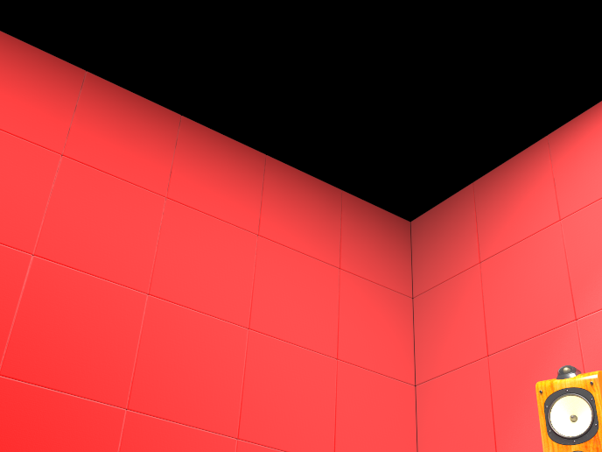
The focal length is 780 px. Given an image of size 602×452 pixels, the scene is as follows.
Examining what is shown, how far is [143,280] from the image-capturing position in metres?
3.30

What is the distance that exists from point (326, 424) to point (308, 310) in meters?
0.55

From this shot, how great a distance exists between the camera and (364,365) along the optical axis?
3.82 m

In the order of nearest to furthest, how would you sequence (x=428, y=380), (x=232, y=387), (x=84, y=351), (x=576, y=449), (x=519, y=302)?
(x=576, y=449) < (x=84, y=351) < (x=232, y=387) < (x=519, y=302) < (x=428, y=380)

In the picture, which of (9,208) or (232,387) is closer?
(9,208)

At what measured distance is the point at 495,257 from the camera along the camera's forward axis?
150 inches

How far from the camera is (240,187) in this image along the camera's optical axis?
3847mm

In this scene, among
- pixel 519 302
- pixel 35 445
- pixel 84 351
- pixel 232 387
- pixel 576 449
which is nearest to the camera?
pixel 576 449

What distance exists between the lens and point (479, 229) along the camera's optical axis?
3.98 metres

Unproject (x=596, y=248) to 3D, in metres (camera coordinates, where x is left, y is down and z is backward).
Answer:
(-1.26, 0.09, -3.31)

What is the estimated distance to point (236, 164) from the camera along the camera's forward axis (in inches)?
154

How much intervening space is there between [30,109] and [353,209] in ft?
5.85

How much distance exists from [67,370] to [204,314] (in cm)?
67

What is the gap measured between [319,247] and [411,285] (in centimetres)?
63

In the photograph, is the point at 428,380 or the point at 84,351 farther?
the point at 428,380

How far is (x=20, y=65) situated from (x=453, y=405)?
2515 millimetres

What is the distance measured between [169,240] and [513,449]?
1732 mm

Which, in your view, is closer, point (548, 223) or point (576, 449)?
point (576, 449)

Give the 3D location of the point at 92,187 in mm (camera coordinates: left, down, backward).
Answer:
(902, -169, -3349)

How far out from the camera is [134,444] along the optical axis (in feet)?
9.74

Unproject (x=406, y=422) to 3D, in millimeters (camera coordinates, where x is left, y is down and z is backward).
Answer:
(-516, 962, -3826)

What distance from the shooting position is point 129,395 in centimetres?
304

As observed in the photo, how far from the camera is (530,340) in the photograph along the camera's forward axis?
3432mm
